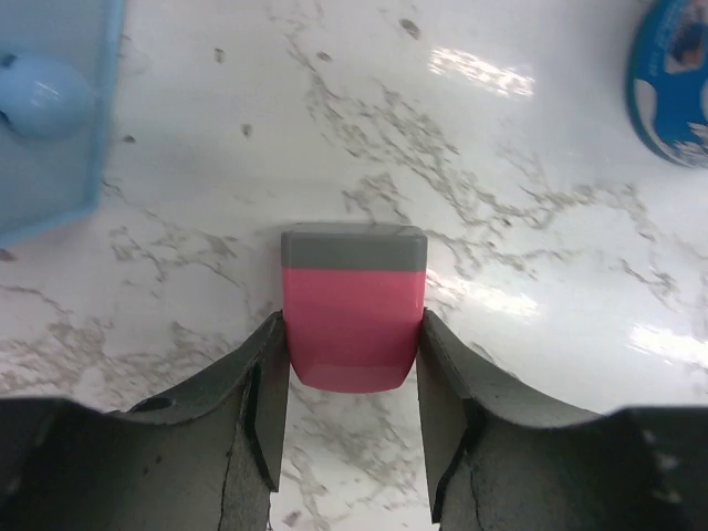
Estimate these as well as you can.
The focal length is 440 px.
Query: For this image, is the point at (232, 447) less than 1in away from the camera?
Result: no
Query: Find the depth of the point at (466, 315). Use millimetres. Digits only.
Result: 159
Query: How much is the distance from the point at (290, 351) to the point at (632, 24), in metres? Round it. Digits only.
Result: 0.15
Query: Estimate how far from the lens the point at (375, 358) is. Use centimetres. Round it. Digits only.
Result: 13
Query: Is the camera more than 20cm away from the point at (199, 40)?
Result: no
